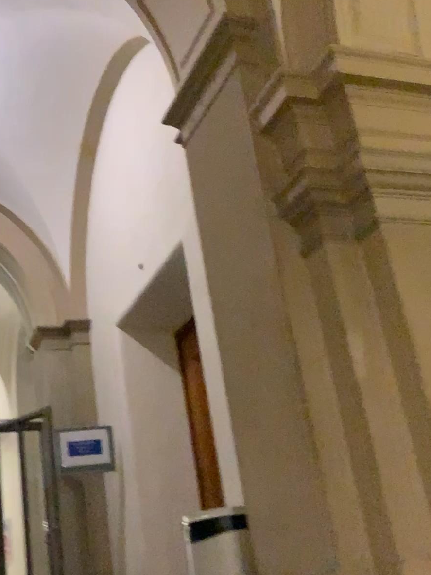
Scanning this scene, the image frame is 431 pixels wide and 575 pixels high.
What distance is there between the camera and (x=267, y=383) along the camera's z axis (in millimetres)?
3660

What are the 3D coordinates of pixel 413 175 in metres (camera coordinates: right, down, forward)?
(0.90, -0.51, 3.62)

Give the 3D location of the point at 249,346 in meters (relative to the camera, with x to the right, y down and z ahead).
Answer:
(0.17, 0.29, 3.83)

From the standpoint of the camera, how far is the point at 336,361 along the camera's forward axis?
11.2ft

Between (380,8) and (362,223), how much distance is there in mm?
1227

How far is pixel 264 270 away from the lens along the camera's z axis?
12.3ft

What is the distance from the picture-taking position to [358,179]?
11.6 ft

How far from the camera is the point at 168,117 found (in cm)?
467

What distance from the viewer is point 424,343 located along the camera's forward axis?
3.29 metres

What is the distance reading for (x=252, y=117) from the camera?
3.94 m

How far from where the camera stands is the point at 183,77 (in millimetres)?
4524

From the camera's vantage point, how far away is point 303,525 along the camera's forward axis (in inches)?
132

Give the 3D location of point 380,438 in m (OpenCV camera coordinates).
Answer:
(0.68, 0.62, 3.22)
